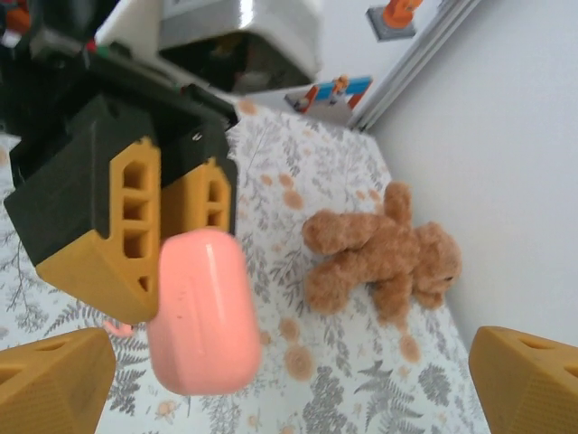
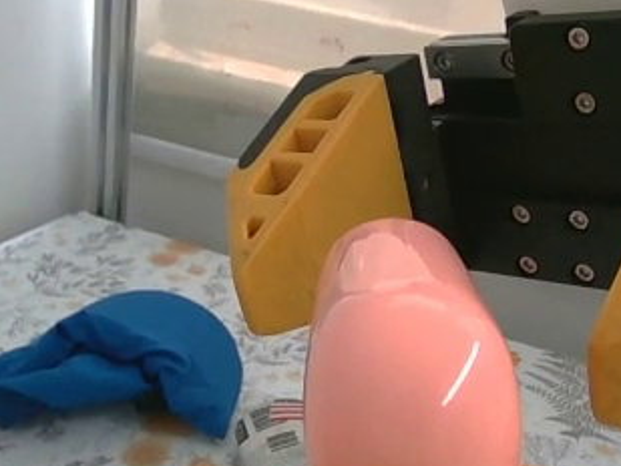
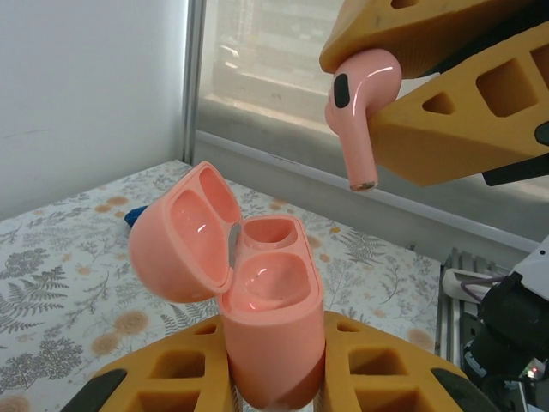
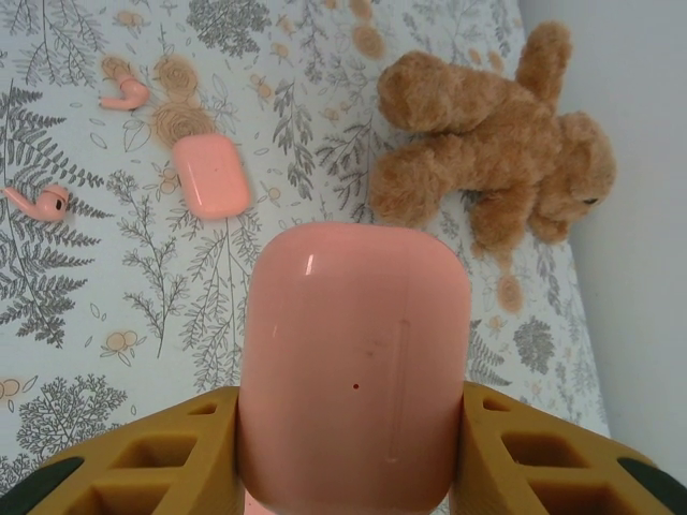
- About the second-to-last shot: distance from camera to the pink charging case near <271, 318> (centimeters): 6.0
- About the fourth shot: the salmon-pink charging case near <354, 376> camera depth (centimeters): 7.6
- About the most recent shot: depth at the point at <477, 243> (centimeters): 42.8
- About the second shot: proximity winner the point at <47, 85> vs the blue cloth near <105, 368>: blue cloth near <105, 368>
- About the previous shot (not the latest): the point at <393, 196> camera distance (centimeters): 81.0
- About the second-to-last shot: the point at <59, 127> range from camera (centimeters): 64.4
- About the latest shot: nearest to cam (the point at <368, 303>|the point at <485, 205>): point at <368, 303>
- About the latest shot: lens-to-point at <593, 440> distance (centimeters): 6.9
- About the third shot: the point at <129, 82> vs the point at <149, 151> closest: point at <129, 82>
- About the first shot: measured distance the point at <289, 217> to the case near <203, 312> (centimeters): 45.1
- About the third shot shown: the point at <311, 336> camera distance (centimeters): 6.3
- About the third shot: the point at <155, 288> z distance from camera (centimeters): 6.1
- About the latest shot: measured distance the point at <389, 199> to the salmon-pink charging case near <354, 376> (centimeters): 25.7
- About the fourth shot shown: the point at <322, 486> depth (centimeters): 7.7
